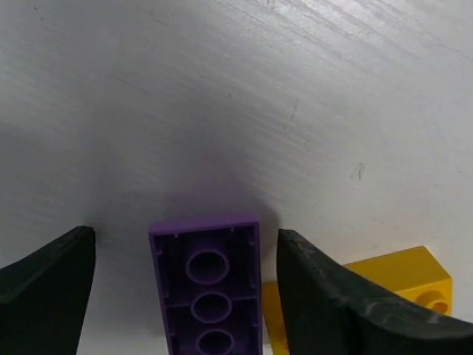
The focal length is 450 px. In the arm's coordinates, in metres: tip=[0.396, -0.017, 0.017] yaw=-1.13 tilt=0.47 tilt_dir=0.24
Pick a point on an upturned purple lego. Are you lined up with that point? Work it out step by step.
Upturned purple lego: pixel (206, 298)
Spot straight below the gripper: (183, 238)
Error right in the image: about 0.006 m
Error up in the image: about -0.015 m
Image right, in the arm's axes = (cos(yaw), sin(yaw)) = (cos(-1.13), sin(-1.13)) = (0.427, -0.904)
Image up, in the arm's axes = (-sin(yaw), cos(yaw)) = (0.904, 0.427)
Move = error right * image right + error up * image up = 0.006 * (0.427, -0.904) + (-0.015) * (0.904, 0.427) = (-0.011, -0.012) m
Target = tip + move = (0.396, -0.017) + (-0.011, -0.012) = (0.385, -0.029) m
Distance to move = sqrt((-0.011)^2 + (-0.012)^2) = 0.016 m
Lined up (within 0.02 m)? 0.016 < 0.02, so yes
